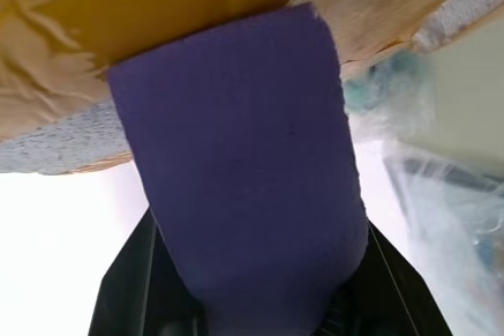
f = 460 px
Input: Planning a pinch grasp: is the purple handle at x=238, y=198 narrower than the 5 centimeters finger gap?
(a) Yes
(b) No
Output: (a) Yes
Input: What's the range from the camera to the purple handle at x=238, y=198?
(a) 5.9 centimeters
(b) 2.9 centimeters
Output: (a) 5.9 centimeters
